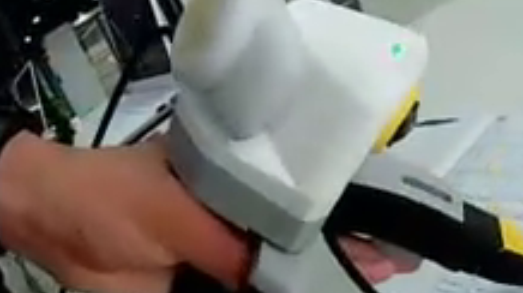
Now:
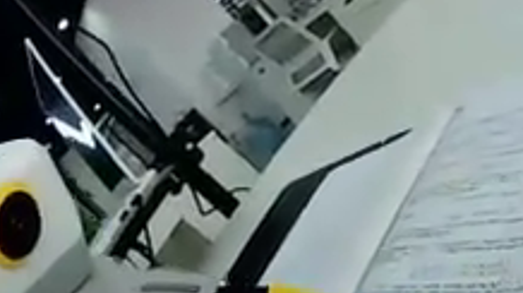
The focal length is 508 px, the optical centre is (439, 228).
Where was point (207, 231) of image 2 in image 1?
hidden
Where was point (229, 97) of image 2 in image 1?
hidden
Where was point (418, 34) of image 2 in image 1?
[457, 40]
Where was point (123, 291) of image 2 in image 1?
moved
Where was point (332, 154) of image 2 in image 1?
hidden
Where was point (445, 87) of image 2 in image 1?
[483, 95]
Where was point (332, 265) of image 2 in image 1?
hidden
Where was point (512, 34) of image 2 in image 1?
out of view
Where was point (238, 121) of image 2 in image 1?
hidden
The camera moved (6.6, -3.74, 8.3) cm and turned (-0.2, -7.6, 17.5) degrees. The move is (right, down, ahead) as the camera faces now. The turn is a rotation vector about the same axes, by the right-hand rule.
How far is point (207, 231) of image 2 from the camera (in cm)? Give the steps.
In image 1: hidden, so can't triangulate
Estimated depth ≈ 191.3 cm
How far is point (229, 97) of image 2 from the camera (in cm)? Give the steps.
In image 1: hidden, so can't triangulate
Estimated depth ≈ 401.5 cm
